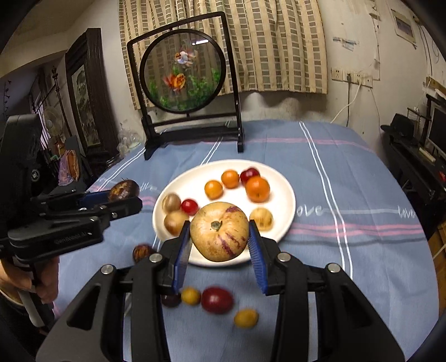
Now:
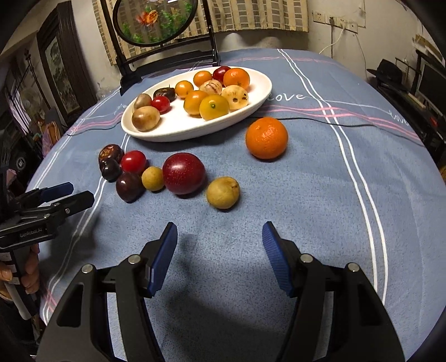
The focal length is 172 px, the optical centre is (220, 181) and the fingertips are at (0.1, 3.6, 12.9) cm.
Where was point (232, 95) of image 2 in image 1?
[259, 220]
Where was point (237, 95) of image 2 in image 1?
[264, 220]
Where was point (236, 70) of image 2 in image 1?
[261, 180]
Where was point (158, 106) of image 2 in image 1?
[187, 209]
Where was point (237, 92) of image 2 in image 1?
[264, 218]
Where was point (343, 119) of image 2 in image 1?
[352, 237]
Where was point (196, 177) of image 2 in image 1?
[227, 306]
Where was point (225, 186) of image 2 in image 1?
[249, 318]
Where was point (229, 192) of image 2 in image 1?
[251, 321]
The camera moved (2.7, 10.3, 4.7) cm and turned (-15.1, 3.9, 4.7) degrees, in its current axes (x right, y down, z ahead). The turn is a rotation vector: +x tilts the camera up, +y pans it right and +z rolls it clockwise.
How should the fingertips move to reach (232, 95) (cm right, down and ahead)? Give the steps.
In image 1: (259, 220)
Lens distortion: too large to triangulate
Depth ≈ 20.8 cm
Right of the camera ≈ 1.5 cm
Down from the camera ≈ -11.6 cm
Offset = (right, down, depth) - fingertips = (1.5, -11.6, 20.8) - (0.1, 3.6, 12.9) = (1.4, -15.2, 7.9) cm
Is that point where the fingertips would close? no
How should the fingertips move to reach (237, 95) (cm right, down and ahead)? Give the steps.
In image 1: (264, 220)
Lens distortion: too large to triangulate
Depth ≈ 20.8 cm
Right of the camera ≈ 2.3 cm
Down from the camera ≈ -11.6 cm
Offset = (right, down, depth) - fingertips = (2.3, -11.6, 20.8) - (0.1, 3.6, 12.9) = (2.2, -15.2, 7.9) cm
Is that point where the fingertips would close? no
